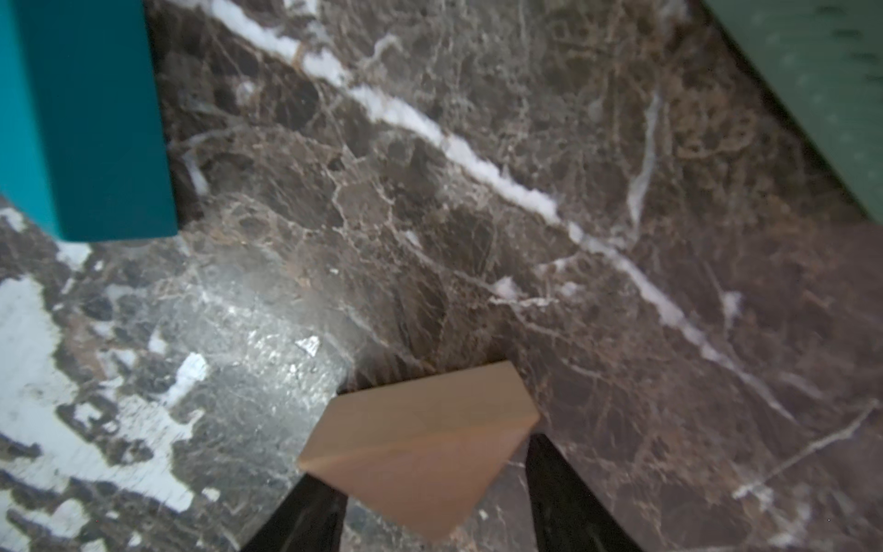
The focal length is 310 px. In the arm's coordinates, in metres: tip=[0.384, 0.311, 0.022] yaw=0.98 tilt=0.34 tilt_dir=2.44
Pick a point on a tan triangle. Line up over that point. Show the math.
Tan triangle: pixel (420, 445)
Going straight down, the gripper lands at: (439, 433)
Error right in the picture ≈ -0.006 m
Error up in the picture ≈ 0.016 m, after correcting for the viewing angle (in raw pixels, the point is below the landing spot)
Picture right, in the arm's axes = (cos(yaw), sin(yaw)) = (cos(0.98), sin(0.98)) = (0.557, 0.830)
Picture up, in the arm's axes = (-sin(yaw), cos(yaw)) = (-0.830, 0.557)
Move = error right * picture right + error up * picture up = -0.006 * (0.557, 0.830) + 0.016 * (-0.830, 0.557) = (-0.017, 0.004) m
New position = tip + move = (0.384, 0.311) + (-0.017, 0.004) = (0.367, 0.315) m
Length of the move = sqrt((-0.017)^2 + 0.004^2) = 0.017 m
Lined up to begin with (within 0.02 m)? 0.017 < 0.02, so yes
